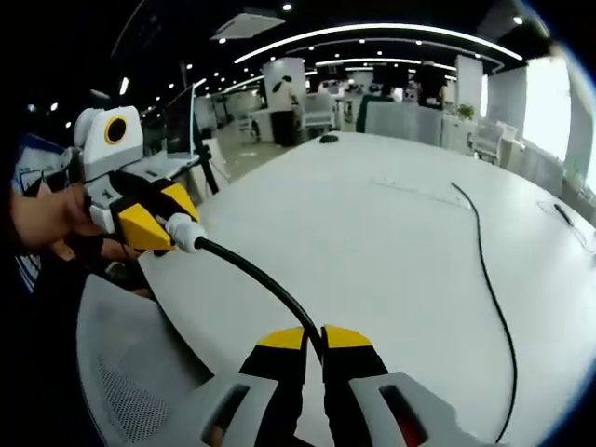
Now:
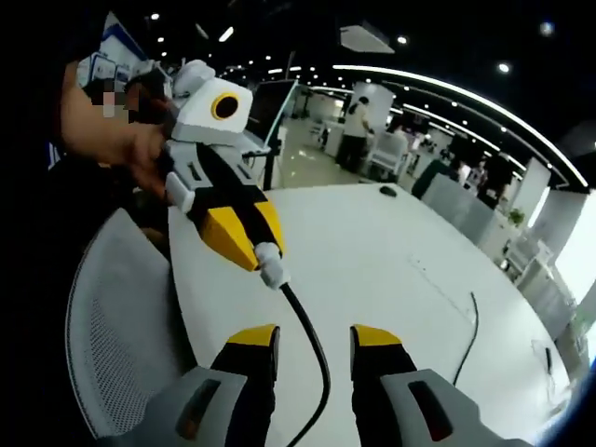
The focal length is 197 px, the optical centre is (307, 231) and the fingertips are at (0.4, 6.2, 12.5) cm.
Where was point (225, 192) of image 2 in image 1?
[134, 195]
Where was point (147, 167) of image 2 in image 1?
[82, 218]
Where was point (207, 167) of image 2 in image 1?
[117, 185]
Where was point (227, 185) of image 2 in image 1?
[135, 189]
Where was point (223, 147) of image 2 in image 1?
[130, 165]
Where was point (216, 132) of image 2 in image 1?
[118, 155]
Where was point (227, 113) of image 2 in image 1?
[120, 134]
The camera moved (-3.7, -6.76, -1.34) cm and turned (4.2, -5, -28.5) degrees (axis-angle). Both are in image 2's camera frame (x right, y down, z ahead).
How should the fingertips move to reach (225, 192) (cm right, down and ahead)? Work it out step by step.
In image 1: (134, 195)
Lens distortion: too large to triangulate
Depth by eye ~ 14.6 cm
Right of the camera ~ -6.5 cm
Down from the camera ~ -3.1 cm
From the fingertips = (right, down, depth) - fingertips = (-6.5, -3.1, 14.6) - (0.4, 6.2, 12.5) = (-6.9, -9.3, 2.1) cm
Between the fingers? no
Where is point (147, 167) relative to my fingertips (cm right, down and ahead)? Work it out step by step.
In image 1: (82, 218)
Lens distortion: too large to triangulate
Depth by eye ~ 13.1 cm
Right of the camera ~ -14.9 cm
Down from the camera ~ -6.0 cm
From the fingertips = (right, down, depth) - fingertips = (-14.9, -6.0, 13.1) - (0.4, 6.2, 12.5) = (-15.3, -12.2, 0.6) cm
Between the fingers? no
